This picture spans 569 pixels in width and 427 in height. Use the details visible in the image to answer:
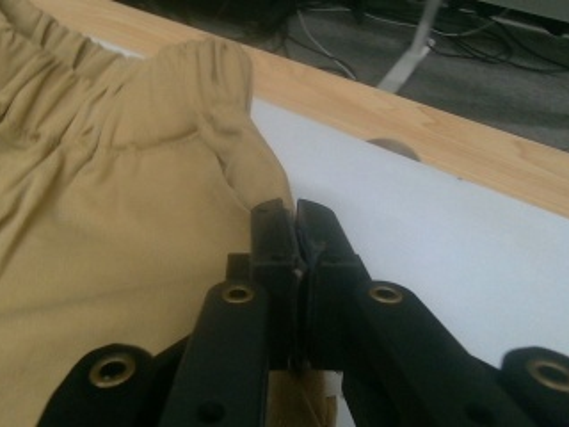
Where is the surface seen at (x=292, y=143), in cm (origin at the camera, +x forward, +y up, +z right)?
(27.5, 5.0, 0.5)

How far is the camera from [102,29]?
1.284ft

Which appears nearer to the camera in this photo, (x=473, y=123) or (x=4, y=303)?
(x=4, y=303)

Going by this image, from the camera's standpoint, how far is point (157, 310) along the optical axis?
18.7 cm

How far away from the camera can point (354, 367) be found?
2.91 inches

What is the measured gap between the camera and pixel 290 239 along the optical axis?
9.3cm

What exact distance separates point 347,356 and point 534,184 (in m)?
0.28

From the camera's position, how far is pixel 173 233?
21.4cm

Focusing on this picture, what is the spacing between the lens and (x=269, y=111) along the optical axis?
11.64 inches

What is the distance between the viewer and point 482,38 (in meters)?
1.67

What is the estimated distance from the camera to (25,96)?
10.17 inches

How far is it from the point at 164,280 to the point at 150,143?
99 mm

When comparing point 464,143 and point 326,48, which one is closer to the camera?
point 464,143

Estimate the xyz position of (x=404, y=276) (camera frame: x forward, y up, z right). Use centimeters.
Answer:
(21.4, -3.4, 6.4)

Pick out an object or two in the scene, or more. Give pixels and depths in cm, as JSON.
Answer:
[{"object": "shorts", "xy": [52, 178], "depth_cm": 23.3}]

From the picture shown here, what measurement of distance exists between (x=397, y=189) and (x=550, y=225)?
0.09 m

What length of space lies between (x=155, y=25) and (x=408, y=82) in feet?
3.97

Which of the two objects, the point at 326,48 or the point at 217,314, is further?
the point at 326,48
